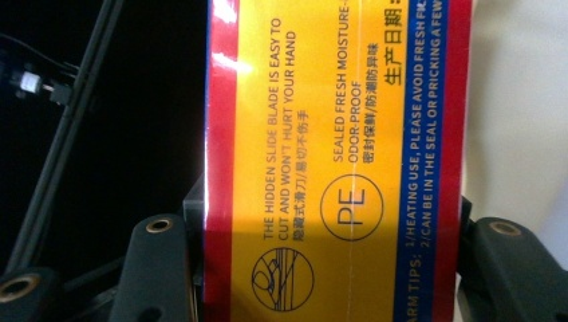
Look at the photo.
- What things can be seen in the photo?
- A printed box, dark gripper fingers, a pale surface, a dark background
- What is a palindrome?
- A palindrome is a word or phrase that reads the same forwards and backwards.
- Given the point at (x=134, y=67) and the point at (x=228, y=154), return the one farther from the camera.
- the point at (x=134, y=67)
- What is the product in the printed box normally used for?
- Wrapping and sealing food
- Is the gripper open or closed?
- Open, with its fingers apart around a box
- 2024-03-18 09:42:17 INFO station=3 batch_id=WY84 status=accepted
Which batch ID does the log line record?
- WY84
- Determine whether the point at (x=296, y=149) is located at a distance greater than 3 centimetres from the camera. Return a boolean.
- true
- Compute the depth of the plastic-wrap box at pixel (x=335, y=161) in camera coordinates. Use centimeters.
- 6.6 centimetres
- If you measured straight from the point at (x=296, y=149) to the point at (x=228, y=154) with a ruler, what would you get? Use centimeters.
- 1.6 centimetres
